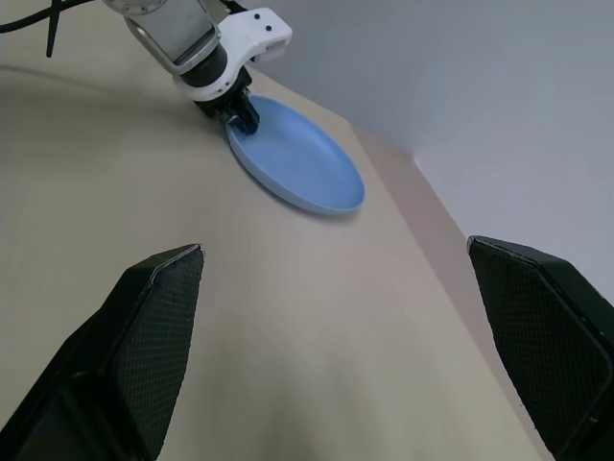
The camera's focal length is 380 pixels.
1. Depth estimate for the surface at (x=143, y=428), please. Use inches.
2.6 inches
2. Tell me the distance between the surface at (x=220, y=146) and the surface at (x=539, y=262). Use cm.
36.3 centimetres
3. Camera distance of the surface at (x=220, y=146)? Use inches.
15.6 inches
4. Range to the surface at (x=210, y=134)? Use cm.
40.0 centimetres
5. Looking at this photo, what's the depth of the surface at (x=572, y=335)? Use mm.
63 millimetres
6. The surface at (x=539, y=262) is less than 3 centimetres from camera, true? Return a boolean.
False
